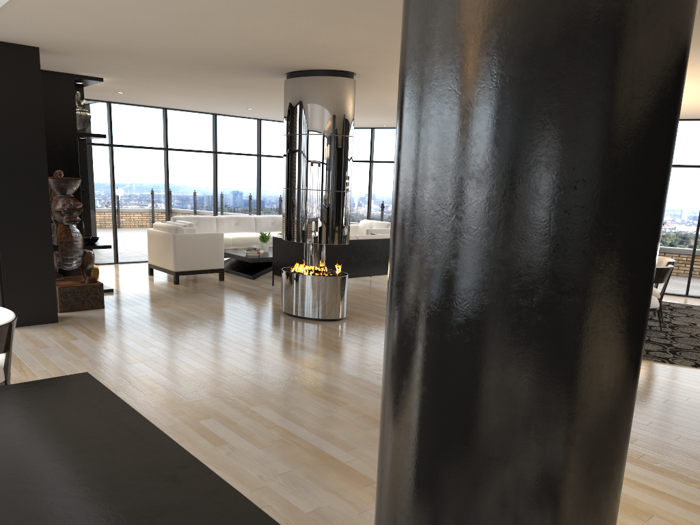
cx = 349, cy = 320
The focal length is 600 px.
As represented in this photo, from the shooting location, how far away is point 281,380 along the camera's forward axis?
16.1ft

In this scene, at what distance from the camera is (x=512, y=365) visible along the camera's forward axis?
1.87 metres

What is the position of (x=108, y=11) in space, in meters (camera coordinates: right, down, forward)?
(-1.77, -2.26, 4.41)

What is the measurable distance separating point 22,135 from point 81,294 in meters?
1.88

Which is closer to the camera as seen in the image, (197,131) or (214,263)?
(214,263)

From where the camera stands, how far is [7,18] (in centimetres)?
474

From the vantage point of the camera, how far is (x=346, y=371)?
5.20 m

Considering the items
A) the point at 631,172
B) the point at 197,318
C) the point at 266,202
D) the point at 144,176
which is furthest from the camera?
the point at 266,202

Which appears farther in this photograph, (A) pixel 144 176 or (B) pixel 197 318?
(A) pixel 144 176

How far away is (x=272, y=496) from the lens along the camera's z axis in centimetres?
311

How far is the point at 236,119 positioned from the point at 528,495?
11.1m

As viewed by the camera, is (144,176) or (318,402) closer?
(318,402)

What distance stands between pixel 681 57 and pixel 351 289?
7.45 metres

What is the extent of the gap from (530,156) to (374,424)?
8.73 feet

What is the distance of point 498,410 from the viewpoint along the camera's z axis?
6.26 feet

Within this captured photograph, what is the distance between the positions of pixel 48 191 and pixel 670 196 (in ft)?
29.2

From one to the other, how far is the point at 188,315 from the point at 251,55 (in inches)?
115

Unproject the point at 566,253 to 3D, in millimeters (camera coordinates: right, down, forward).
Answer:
(640, -198, 1784)

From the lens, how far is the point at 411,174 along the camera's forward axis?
6.26 ft

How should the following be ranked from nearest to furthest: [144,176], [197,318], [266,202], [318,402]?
[318,402] → [197,318] → [144,176] → [266,202]

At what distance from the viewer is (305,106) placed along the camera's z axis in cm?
653

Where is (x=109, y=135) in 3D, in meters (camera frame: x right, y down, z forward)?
(-4.10, -3.14, 10.27)

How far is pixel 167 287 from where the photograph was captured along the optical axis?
8.70 m
